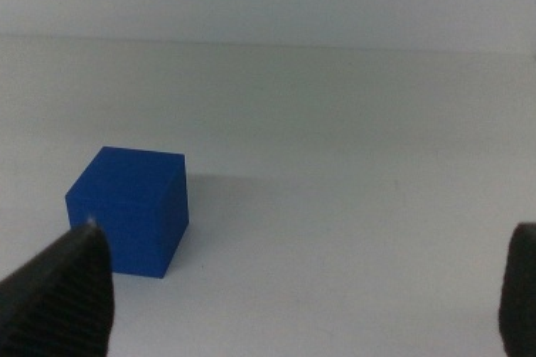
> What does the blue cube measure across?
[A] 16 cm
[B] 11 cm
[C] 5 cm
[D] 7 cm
D
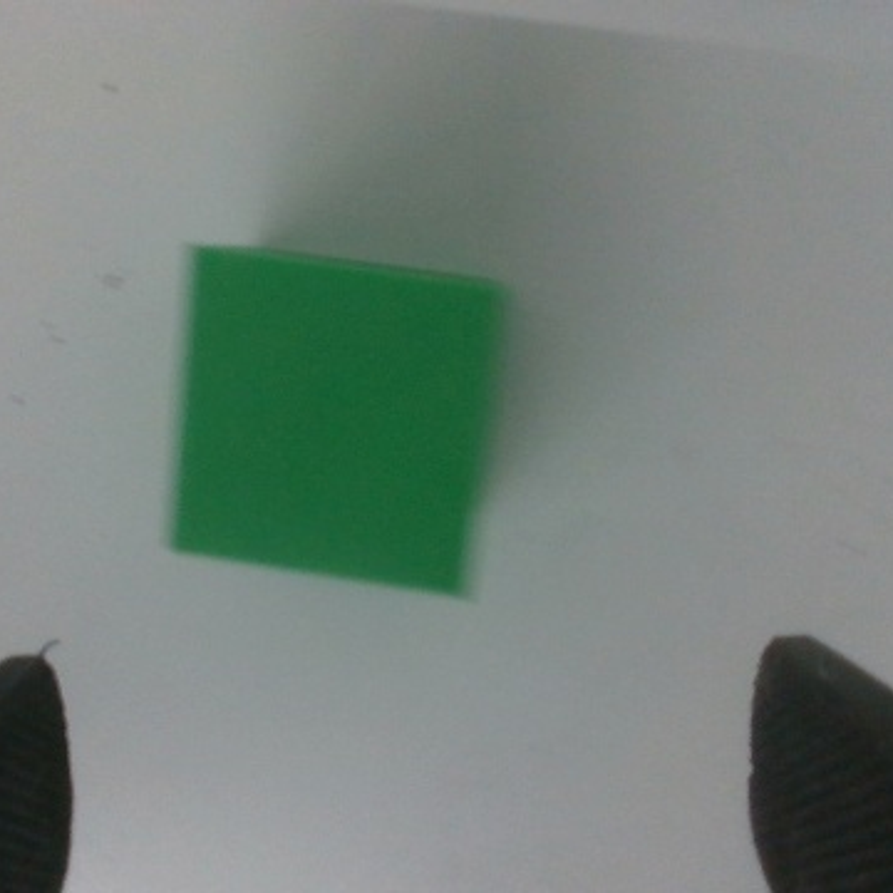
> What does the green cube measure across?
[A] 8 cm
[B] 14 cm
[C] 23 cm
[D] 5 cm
D
